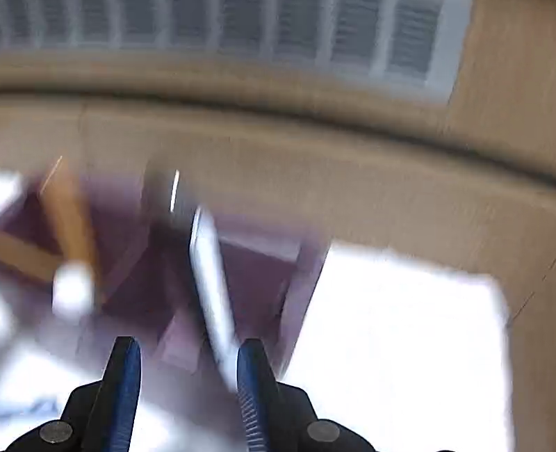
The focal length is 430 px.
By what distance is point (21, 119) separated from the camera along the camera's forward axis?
349 mm

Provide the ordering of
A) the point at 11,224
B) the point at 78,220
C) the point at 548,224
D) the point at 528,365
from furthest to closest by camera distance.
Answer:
the point at 528,365, the point at 548,224, the point at 78,220, the point at 11,224

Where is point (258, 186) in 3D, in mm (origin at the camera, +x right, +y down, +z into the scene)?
(-16, -33, 353)

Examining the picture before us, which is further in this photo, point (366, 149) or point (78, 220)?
point (366, 149)

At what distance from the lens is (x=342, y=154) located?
1.048 ft

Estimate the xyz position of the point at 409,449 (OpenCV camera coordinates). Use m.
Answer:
(0.093, 0.141, 0.243)

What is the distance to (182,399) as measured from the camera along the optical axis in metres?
0.205

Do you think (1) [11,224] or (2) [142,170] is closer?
(1) [11,224]

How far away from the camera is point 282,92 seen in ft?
0.965

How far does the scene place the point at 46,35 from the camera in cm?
28.4

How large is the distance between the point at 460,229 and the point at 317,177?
13.0 cm

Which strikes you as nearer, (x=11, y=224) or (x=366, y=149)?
(x=11, y=224)

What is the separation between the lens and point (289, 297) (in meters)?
0.201

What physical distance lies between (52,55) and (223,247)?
0.228 metres

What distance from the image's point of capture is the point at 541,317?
382 millimetres

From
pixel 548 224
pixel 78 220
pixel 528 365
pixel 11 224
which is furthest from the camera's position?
pixel 528 365

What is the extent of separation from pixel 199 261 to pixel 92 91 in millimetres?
207

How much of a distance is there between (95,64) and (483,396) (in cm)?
38.9

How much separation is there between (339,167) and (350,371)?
0.493 feet

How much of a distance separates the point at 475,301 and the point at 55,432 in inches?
13.71

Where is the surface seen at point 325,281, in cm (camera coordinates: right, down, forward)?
(3.9, 4.4, 34.2)

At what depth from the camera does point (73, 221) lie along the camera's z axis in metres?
0.242

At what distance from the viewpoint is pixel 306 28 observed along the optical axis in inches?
10.22
